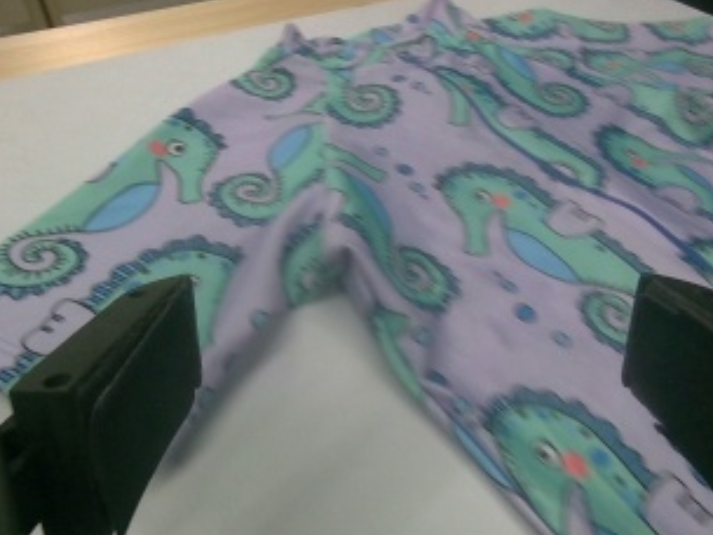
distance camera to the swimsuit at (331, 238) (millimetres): 194
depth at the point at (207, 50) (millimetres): 320
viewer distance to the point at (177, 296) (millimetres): 88
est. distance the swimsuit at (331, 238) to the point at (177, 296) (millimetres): 110
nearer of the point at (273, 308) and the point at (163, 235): point at (273, 308)
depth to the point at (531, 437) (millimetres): 164
